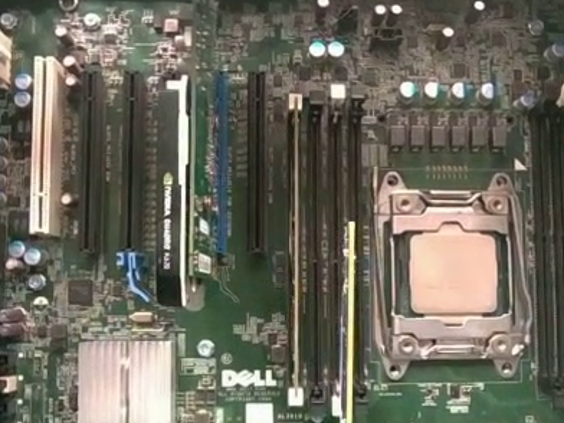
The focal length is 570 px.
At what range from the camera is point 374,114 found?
294 millimetres

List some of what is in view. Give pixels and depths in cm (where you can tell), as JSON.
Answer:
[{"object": "processor socket", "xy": [448, 272], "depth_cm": 27.4}, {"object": "silver heatsink", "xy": [125, 381], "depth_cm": 26.6}, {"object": "ram", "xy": [353, 341]}, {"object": "card", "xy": [176, 184], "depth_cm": 21.8}]

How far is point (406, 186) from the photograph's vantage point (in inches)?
11.32

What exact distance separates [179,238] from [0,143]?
0.418 ft

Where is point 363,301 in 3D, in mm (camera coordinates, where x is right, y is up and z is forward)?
(40, -44, 277)

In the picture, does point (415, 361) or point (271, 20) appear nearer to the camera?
point (415, 361)

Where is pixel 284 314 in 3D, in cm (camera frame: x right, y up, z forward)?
(0.1, -5.1, 28.0)

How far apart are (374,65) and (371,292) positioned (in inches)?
4.58

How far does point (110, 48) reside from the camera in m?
0.301

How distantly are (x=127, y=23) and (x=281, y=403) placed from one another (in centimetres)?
20.7

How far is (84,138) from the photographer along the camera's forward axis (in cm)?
28.5

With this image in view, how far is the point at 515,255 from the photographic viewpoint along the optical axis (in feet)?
0.915

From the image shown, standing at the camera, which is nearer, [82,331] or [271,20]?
[82,331]

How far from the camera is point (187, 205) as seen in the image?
21.8 cm

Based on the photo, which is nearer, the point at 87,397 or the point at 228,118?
the point at 87,397

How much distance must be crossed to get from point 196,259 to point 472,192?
0.145 m

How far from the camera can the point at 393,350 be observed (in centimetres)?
27.0

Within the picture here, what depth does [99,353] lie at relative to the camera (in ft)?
0.876
